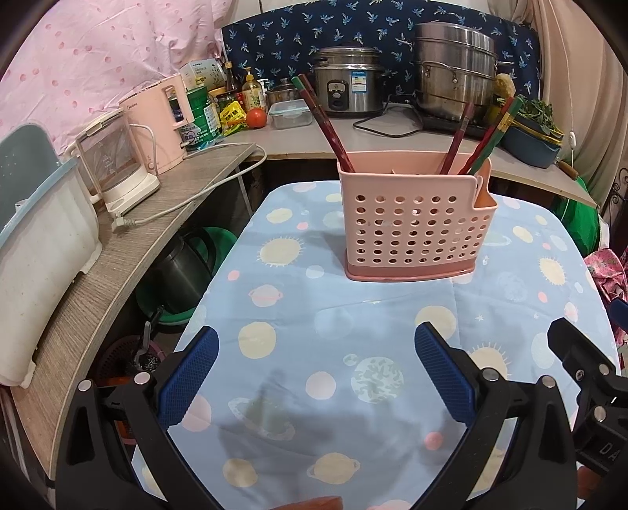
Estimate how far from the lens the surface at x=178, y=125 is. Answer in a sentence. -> The camera is 49.8 centimeters from the surface at x=178, y=125.
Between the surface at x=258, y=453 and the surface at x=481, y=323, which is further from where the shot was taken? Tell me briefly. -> Farther: the surface at x=481, y=323
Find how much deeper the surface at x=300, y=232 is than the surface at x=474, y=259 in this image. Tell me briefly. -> Close to 11.3 centimeters.
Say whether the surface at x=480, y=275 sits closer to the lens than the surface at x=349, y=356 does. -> no
